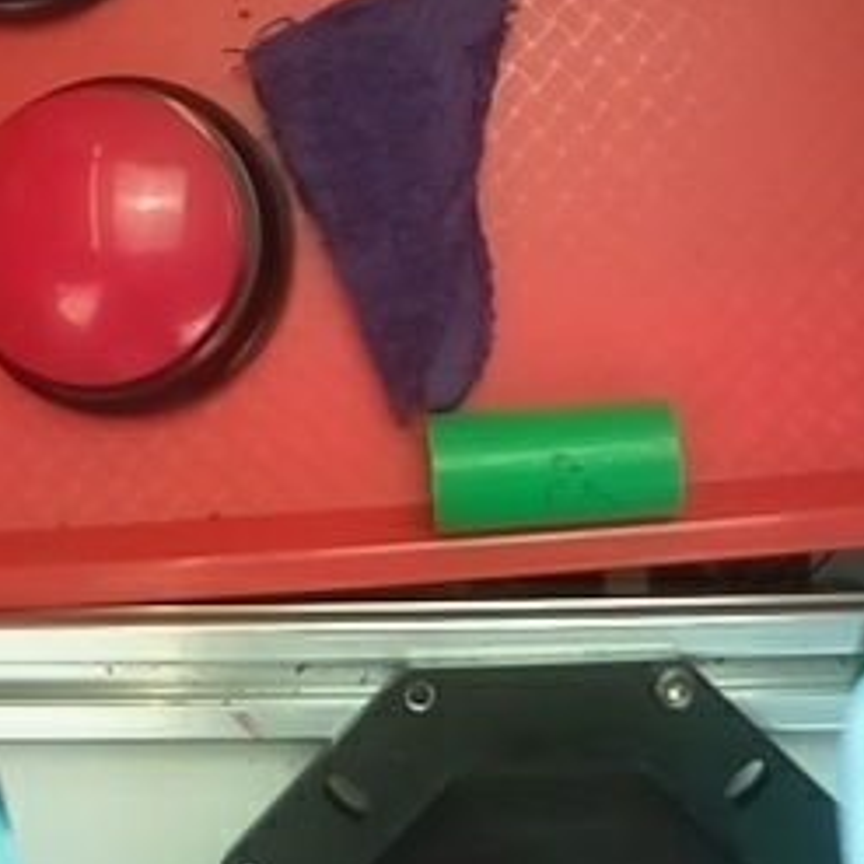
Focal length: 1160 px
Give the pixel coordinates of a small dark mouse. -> small dark mouse not visible
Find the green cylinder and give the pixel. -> x=554, y=470
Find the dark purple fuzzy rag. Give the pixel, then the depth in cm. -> x=400, y=173, 29 cm
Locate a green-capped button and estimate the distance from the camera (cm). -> green-capped button not found
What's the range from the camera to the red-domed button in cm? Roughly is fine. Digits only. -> 27
